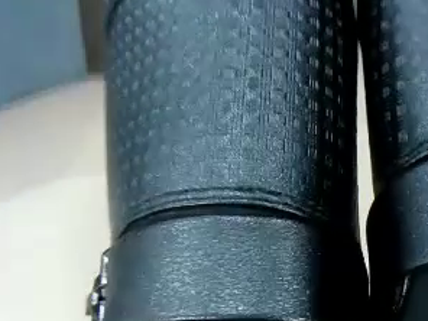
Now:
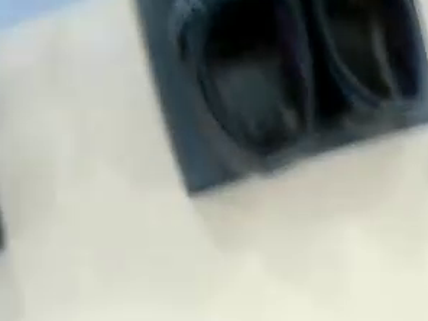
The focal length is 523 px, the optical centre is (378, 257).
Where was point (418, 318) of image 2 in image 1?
out of view
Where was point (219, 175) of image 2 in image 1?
hidden
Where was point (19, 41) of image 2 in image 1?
out of view
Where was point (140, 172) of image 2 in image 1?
hidden
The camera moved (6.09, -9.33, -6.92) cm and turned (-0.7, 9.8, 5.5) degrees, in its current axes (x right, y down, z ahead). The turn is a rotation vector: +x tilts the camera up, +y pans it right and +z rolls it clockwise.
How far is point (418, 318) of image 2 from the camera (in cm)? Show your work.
Match in image 1: out of view, so can't triangulate
Estimated depth ~ 48.6 cm
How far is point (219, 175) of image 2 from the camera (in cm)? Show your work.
Match in image 1: hidden, so can't triangulate
Estimated depth ~ 37.0 cm
